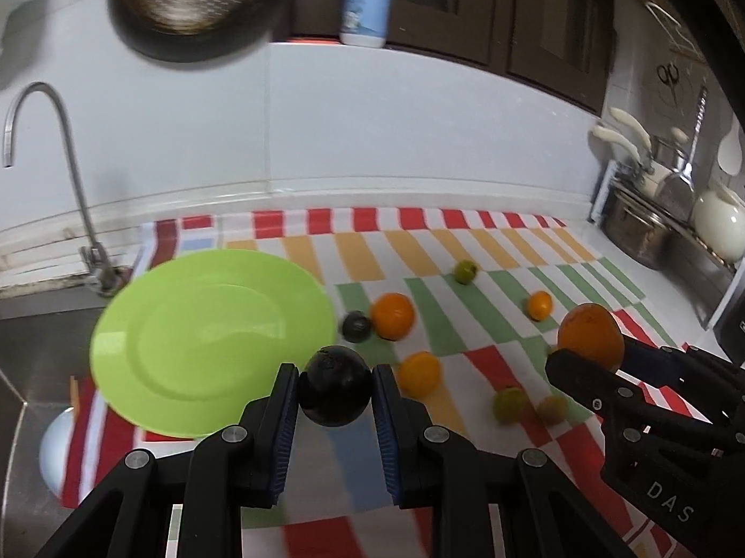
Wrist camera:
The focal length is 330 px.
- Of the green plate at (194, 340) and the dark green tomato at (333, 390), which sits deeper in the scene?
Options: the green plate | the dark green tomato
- the green plate
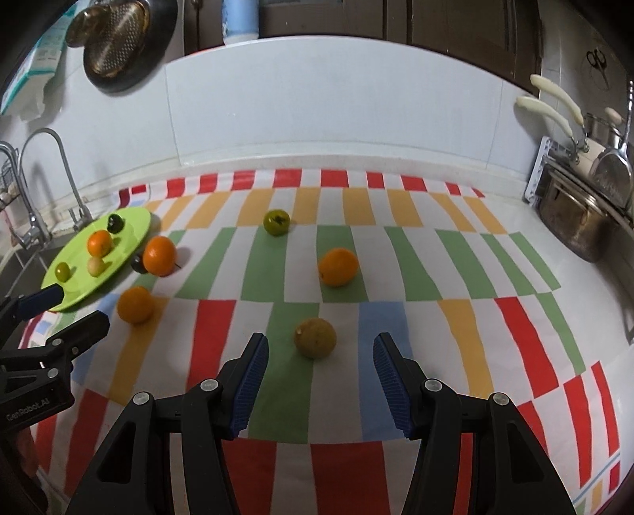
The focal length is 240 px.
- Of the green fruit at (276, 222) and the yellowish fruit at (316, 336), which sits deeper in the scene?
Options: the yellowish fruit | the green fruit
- the green fruit
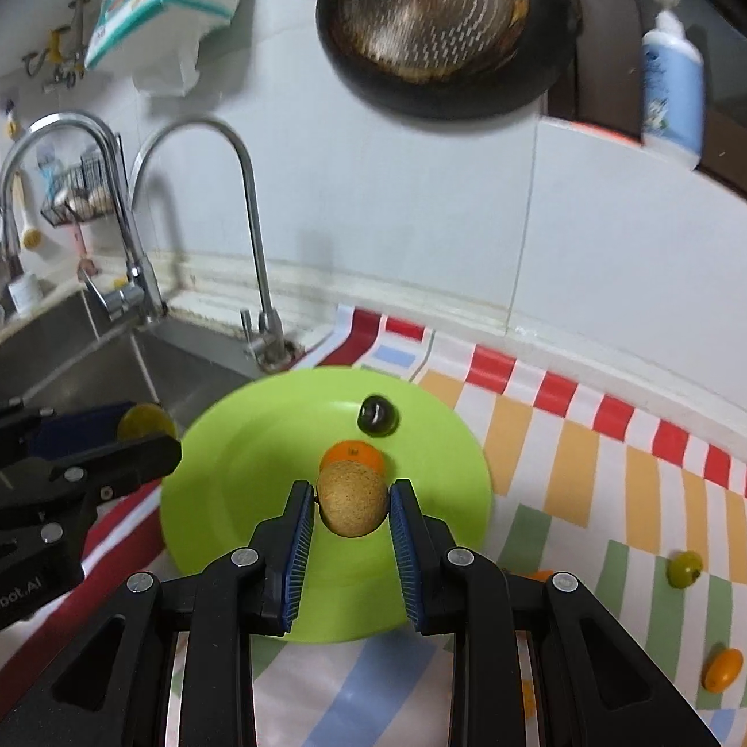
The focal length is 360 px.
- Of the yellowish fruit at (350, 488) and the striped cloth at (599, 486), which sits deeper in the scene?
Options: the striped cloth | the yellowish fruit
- the striped cloth
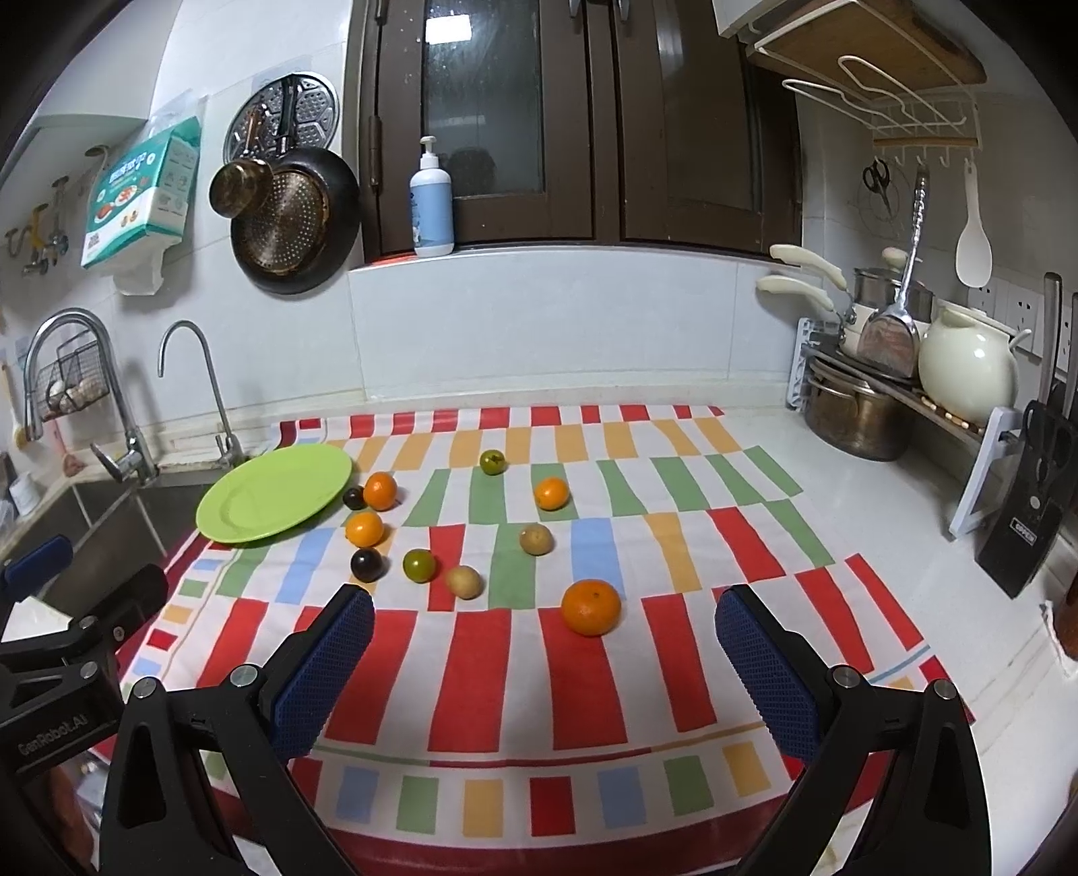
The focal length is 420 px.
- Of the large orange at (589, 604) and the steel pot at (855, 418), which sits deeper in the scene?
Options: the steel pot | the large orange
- the steel pot
